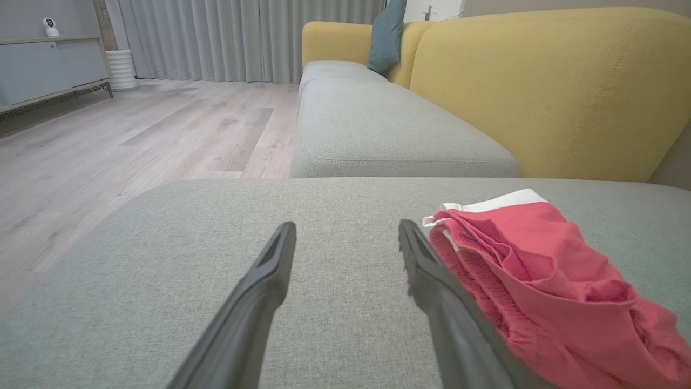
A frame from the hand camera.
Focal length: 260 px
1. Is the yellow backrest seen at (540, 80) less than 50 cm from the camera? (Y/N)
N.
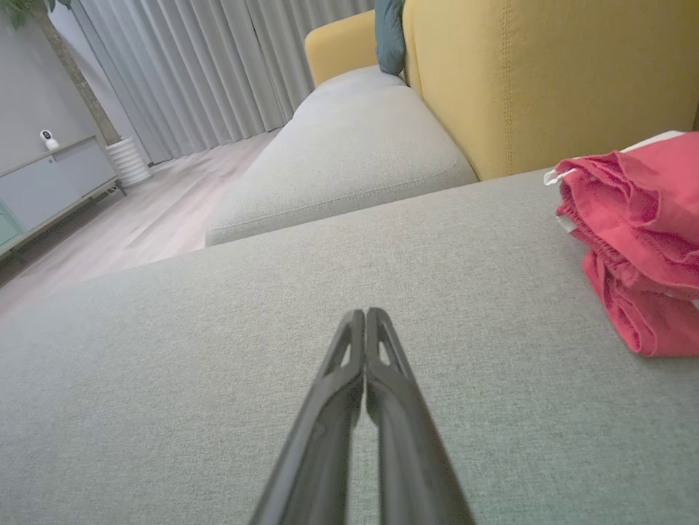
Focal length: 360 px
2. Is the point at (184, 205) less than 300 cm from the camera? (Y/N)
Y.
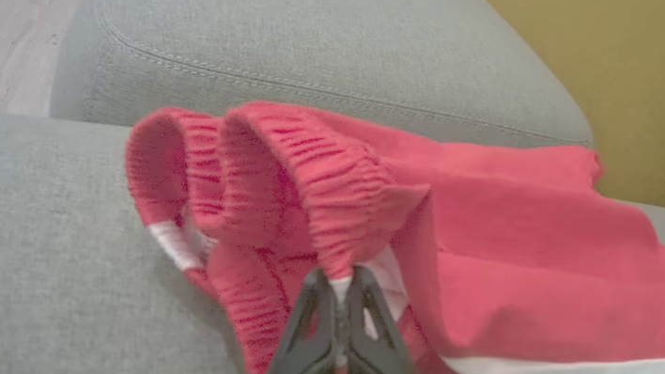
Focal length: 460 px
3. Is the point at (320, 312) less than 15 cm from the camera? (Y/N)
Y.
